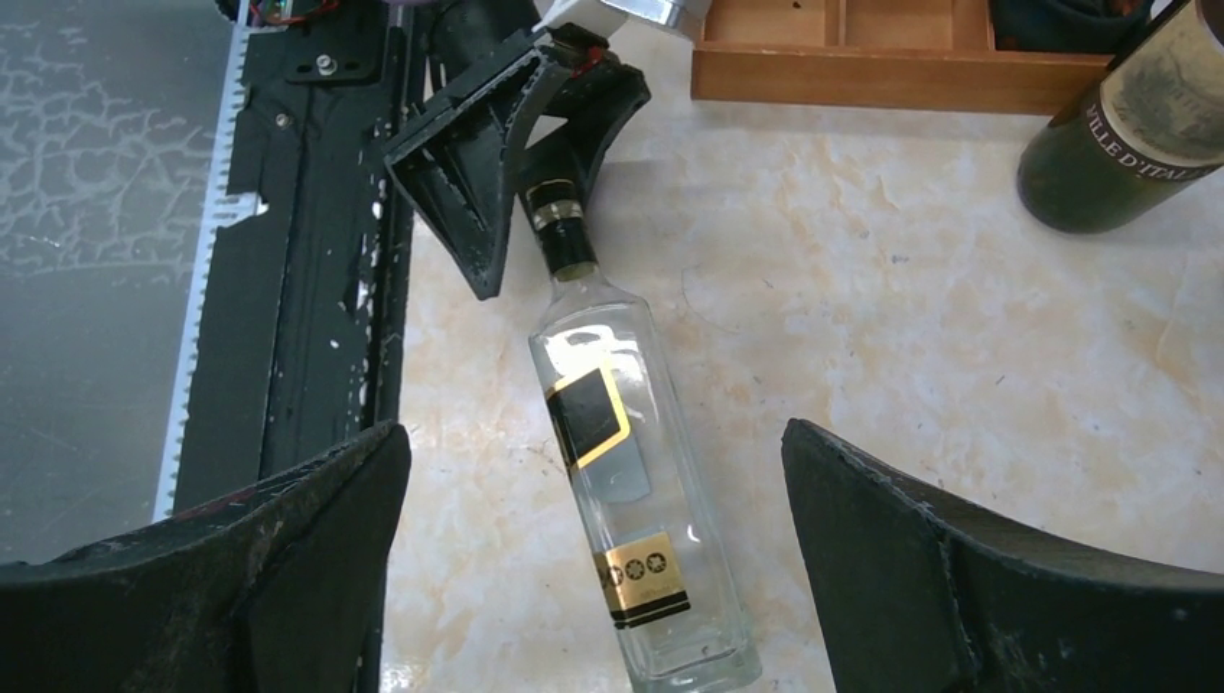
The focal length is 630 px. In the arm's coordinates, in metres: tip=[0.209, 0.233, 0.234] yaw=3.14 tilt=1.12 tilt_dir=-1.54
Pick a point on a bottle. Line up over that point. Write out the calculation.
Bottle: pixel (601, 368)
Where the gripper would land: (620, 475)
Gap right in the picture ≈ -0.009 m
Gap up in the picture ≈ 0.053 m
Picture right, in the arm's axes = (cos(yaw), sin(yaw)) = (cos(3.14), sin(3.14)) = (-1.000, 0.002)
Picture up, in the arm's axes = (-sin(yaw), cos(yaw)) = (-0.002, -1.000)
Move = gap right × picture right + gap up × picture up = -0.009 × (-1.000, 0.002) + 0.053 × (-0.002, -1.000) = (0.009, -0.053) m
Goal = tip + move = (0.209, 0.233) + (0.009, -0.053) = (0.218, 0.180) m
Length of the move = √(0.009² + (-0.053)²) = 0.054 m
Lined up to begin with (within 0.02 m)? 0.054 ≥ 0.02, so no
